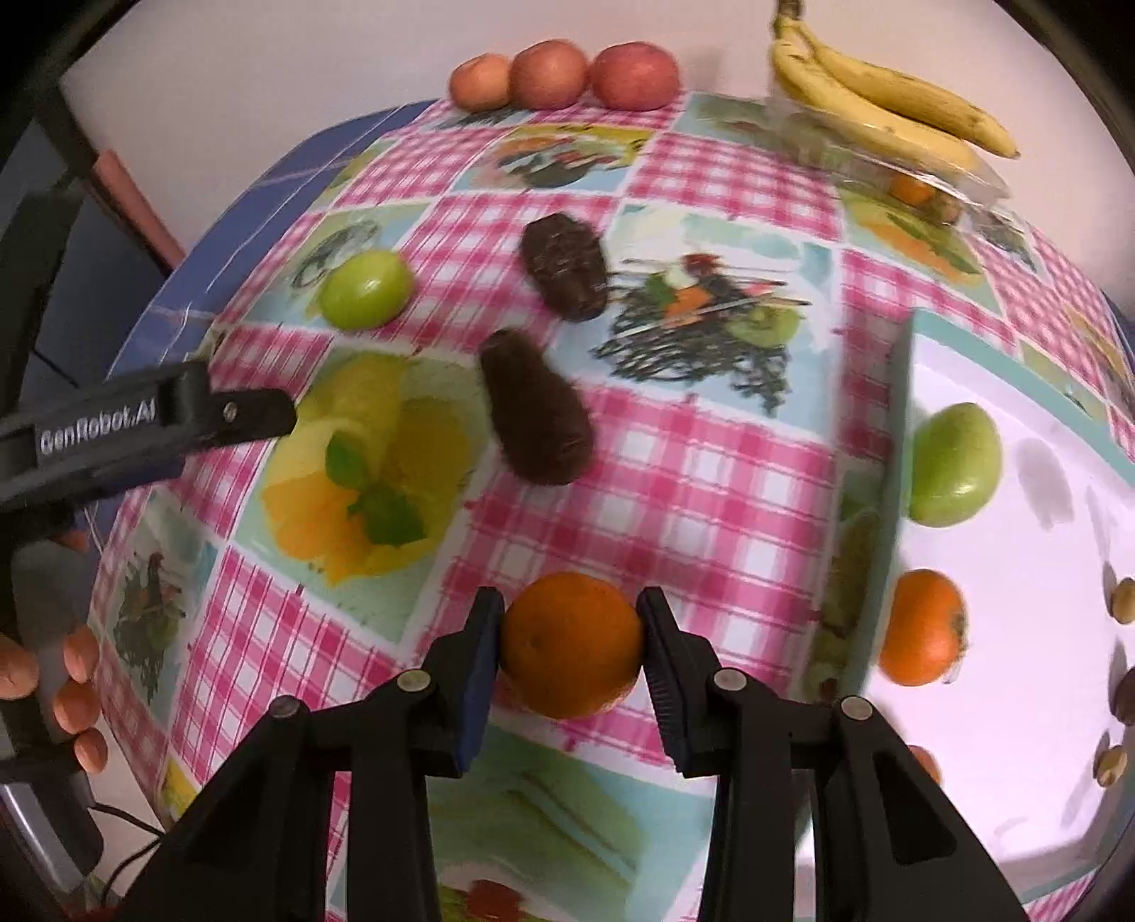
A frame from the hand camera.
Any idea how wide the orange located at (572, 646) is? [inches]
Probably around 1.3 in.

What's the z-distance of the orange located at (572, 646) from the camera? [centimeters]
That's 9.3 cm.

